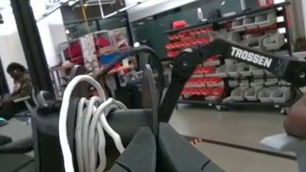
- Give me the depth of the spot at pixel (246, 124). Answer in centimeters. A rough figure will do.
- Roughly 320 cm.
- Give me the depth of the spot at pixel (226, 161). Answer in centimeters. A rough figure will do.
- Roughly 245 cm.
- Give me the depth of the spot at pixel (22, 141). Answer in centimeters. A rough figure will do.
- Roughly 97 cm.
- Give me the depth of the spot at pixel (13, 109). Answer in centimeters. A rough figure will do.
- Roughly 329 cm.
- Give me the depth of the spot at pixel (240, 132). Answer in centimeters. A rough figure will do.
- Roughly 301 cm.
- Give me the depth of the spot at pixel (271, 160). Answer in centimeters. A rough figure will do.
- Roughly 232 cm.
